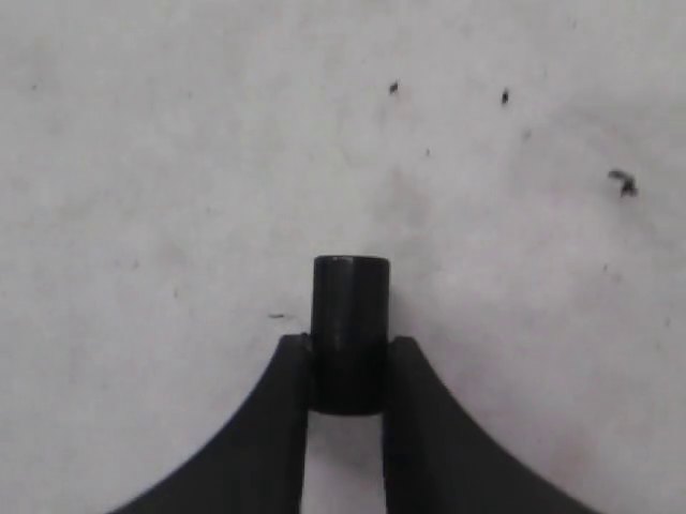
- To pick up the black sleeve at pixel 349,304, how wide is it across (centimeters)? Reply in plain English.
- To fit around the black sleeve at pixel 349,304, the fingers should spread 1.7 cm.
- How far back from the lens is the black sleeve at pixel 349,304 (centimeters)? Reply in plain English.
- Seen from the camera, the black sleeve at pixel 349,304 lies at a depth of 11.4 cm.
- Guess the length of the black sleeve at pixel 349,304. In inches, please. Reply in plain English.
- The object referred to as the black sleeve at pixel 349,304 is roughly 1.3 in long.
